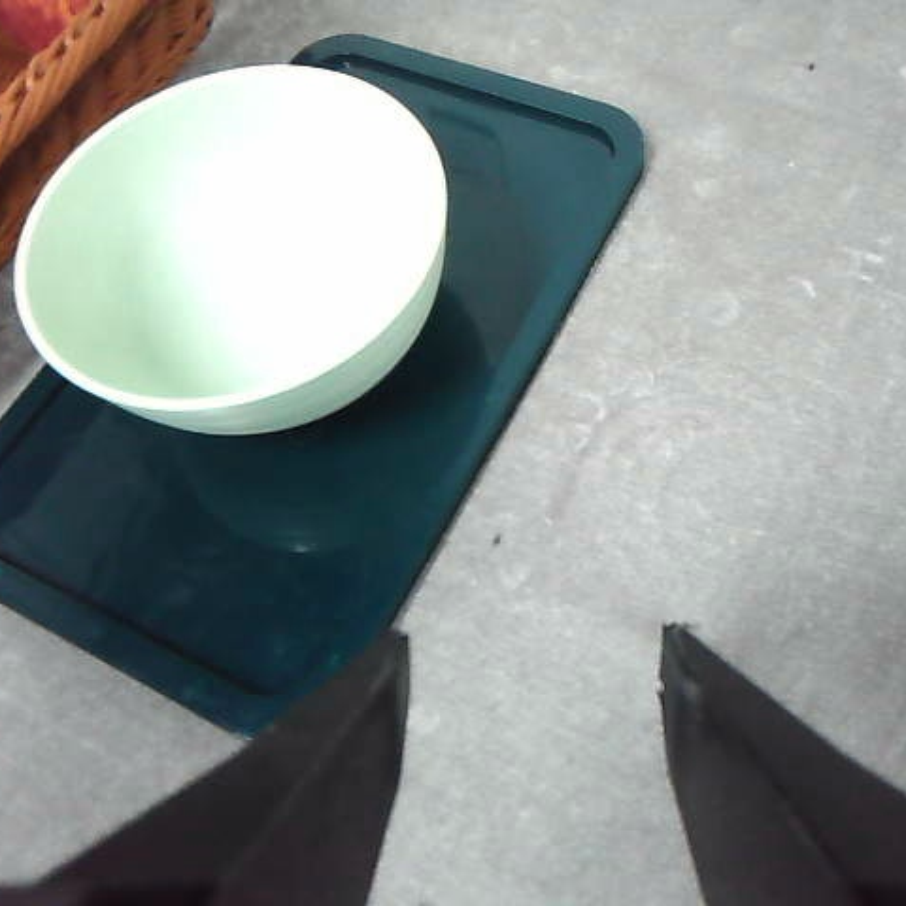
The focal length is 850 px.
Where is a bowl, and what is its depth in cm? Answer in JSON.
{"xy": [233, 246], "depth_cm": 31.3}
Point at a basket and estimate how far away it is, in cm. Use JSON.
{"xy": [25, 95], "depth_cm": 29.8}
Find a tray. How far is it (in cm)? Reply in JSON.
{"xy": [516, 227], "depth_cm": 32.8}
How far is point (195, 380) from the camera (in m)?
0.293
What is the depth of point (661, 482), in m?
0.281
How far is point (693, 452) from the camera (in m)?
0.284
